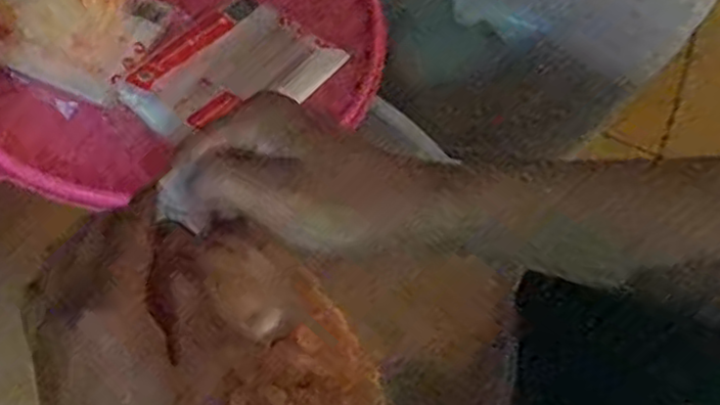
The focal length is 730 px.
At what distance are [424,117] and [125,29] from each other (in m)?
0.455

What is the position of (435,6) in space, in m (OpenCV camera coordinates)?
(0.074, -0.207, 0.778)

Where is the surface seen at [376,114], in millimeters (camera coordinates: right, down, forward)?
(9, -66, 539)

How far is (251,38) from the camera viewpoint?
0.502 m

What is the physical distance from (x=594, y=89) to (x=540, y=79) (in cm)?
5.0

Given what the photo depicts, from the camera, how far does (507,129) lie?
850mm

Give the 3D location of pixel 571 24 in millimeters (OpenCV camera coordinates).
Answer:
(192, -173, 739)

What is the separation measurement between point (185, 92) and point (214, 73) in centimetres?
2.6

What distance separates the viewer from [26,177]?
1.392 feet

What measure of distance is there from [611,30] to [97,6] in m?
0.488

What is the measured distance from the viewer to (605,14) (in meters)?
0.720

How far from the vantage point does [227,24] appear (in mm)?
505

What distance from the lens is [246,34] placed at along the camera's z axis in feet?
1.647

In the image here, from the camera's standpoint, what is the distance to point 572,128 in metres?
0.833

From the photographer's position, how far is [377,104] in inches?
21.10

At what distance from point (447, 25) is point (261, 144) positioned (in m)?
0.509

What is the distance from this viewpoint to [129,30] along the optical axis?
474 mm

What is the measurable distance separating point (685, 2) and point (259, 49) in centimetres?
39.7
